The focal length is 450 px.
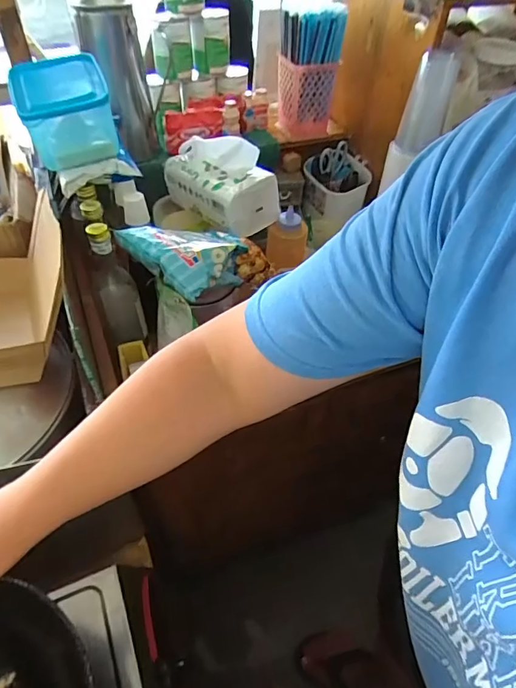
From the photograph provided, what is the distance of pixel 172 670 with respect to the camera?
21.91 inches

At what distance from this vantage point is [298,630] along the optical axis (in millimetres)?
1481

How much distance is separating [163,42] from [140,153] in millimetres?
350

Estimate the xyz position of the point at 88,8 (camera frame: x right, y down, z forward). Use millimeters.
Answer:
(-276, -547, 731)

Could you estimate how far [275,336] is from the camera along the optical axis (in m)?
0.33

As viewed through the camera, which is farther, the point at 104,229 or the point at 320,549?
the point at 320,549

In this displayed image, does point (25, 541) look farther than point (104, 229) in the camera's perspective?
No

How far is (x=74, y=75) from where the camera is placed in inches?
25.25

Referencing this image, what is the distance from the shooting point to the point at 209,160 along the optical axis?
0.75 m

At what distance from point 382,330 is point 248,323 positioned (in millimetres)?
107

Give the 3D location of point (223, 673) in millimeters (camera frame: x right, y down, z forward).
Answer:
(-106, 1017, 1384)

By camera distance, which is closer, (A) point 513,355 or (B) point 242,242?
(A) point 513,355

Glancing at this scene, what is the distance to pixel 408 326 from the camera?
29.9 centimetres

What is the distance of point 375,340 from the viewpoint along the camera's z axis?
0.31 meters

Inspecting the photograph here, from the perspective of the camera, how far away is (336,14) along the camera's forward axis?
0.83 meters

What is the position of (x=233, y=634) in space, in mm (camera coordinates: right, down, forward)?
(-79, 932, 1439)

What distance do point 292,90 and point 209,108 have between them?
0.18 meters

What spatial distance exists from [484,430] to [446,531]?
0.10 metres

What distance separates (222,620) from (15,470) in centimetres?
122.9

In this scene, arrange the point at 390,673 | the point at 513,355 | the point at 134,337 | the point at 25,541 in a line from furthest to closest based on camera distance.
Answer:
the point at 390,673, the point at 134,337, the point at 25,541, the point at 513,355

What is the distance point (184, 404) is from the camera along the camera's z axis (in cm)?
37.2

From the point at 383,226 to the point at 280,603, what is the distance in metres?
1.53

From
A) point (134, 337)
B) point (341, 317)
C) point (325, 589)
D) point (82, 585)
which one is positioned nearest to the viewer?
point (341, 317)
